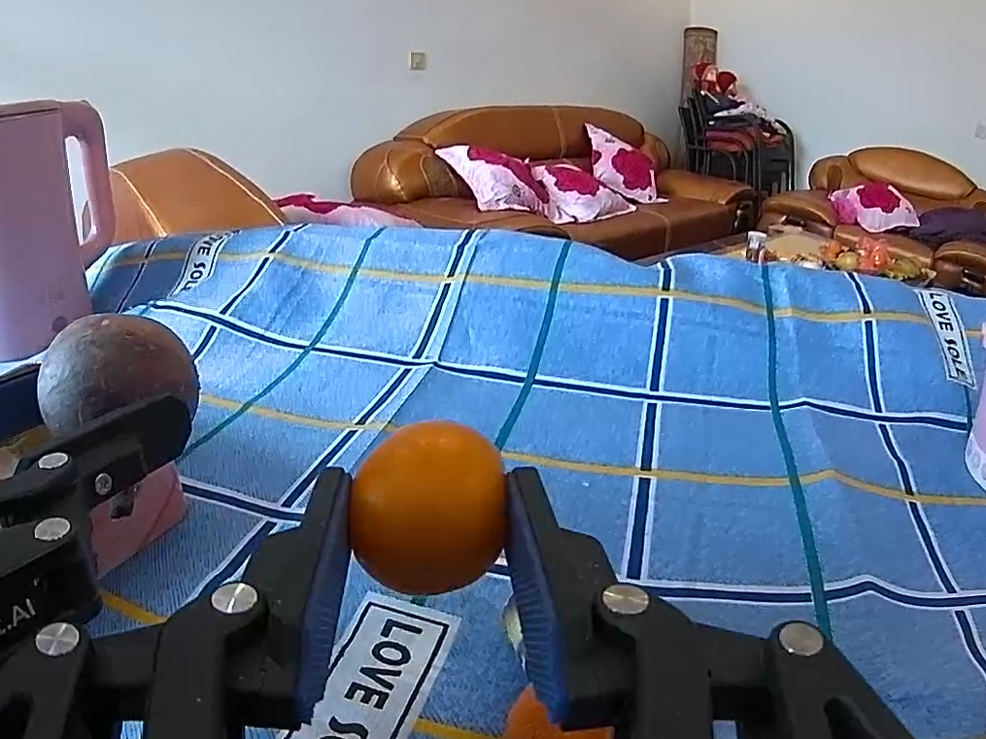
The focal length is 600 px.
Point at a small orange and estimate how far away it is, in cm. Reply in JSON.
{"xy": [428, 495], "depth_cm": 10.9}
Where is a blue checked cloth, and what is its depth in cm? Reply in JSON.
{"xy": [758, 434], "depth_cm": 29.2}
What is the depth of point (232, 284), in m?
0.467
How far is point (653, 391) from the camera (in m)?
0.344
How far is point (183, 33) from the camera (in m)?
2.043
